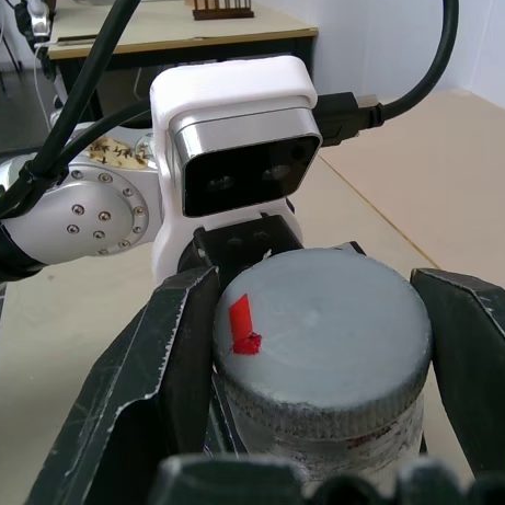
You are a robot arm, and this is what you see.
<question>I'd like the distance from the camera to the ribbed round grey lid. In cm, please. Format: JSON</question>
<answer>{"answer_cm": 8.4}</answer>
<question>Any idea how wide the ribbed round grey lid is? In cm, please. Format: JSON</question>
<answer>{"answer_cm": 4.2}</answer>
